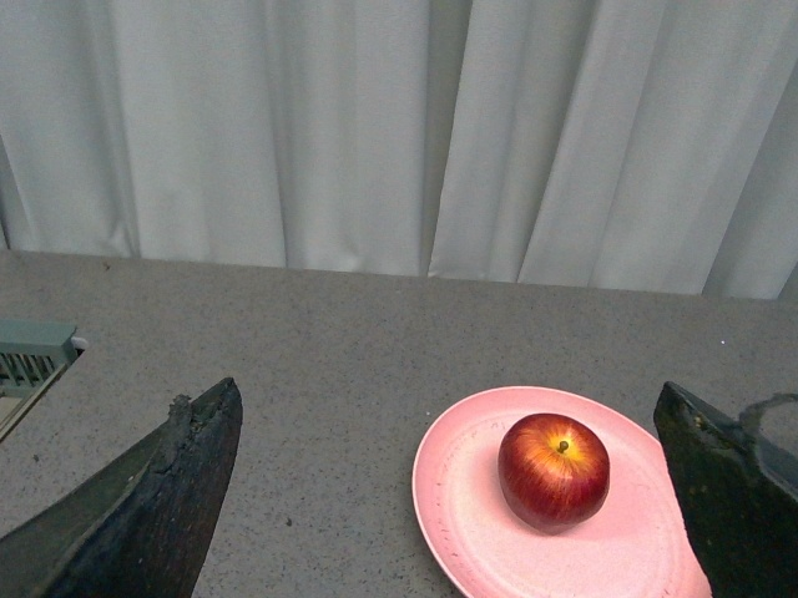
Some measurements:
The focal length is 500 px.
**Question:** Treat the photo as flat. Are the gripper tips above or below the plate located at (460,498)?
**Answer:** above

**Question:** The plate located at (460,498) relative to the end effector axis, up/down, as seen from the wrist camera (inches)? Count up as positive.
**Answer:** -10.3

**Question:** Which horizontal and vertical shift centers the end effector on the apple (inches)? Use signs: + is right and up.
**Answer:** 3.8, -8.0

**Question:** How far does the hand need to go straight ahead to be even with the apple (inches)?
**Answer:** 6.3

